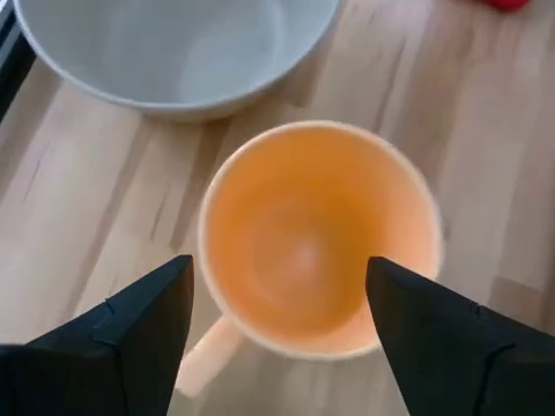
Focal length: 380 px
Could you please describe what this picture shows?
An empty cup with an orange interior sits on a light wooden surface between two dark gripper fingers, with a pale grey bowl behind it and a bit of something red at the top edge.

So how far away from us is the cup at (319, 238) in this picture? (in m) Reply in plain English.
0.214 m from the camera.

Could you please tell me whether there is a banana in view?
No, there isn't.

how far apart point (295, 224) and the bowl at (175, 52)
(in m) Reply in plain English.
Straight line: 0.145 m.

